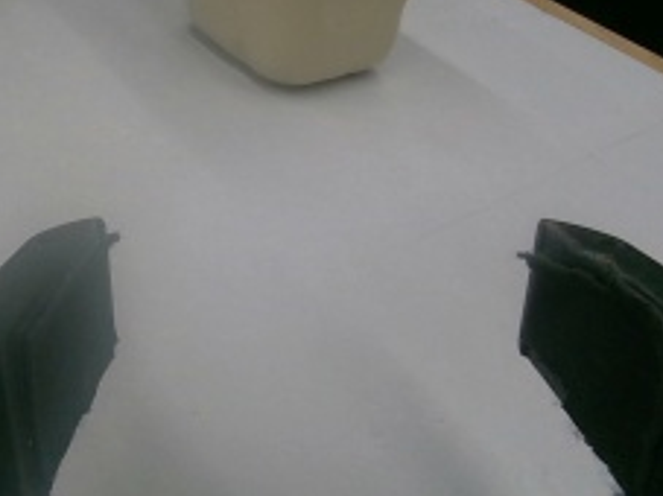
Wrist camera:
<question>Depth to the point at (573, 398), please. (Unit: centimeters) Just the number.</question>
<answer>9.5</answer>
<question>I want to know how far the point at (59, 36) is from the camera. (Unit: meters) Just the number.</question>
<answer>0.263</answer>
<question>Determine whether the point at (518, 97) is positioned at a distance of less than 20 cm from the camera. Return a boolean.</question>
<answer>false</answer>
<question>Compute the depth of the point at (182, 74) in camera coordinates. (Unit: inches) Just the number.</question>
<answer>10.5</answer>
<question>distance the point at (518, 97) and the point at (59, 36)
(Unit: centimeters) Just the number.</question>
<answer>22.4</answer>
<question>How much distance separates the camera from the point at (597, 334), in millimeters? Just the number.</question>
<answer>89</answer>
